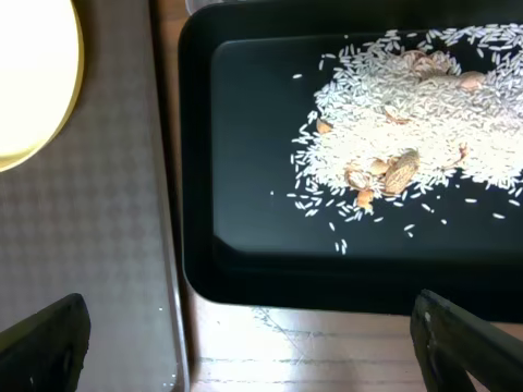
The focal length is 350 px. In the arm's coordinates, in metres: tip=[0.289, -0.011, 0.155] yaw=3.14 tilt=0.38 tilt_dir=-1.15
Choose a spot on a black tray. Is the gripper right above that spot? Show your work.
Black tray: pixel (503, 266)
Going straight down, the gripper lands at: (281, 223)
Offset right in the picture ≈ 0.149 m
Offset up in the picture ≈ -0.026 m
Picture right, in the arm's axes = (cos(yaw), sin(yaw)) = (cos(3.14), sin(3.14)) = (-1.000, 0.002)
Picture up, in the arm's axes = (-sin(yaw), cos(yaw)) = (-0.002, -1.000)
Move = offset right * picture right + offset up * picture up = 0.149 * (-1.000, 0.002) + (-0.026) * (-0.002, -1.000) = (-0.149, 0.026) m
Target = tip + move = (0.289, -0.011) + (-0.149, 0.026) = (0.140, 0.015) m
Distance to move = sqrt((-0.149)^2 + 0.026^2) = 0.151 m
Lined up (within 0.02 m)? 0.151 >= 0.02, so no
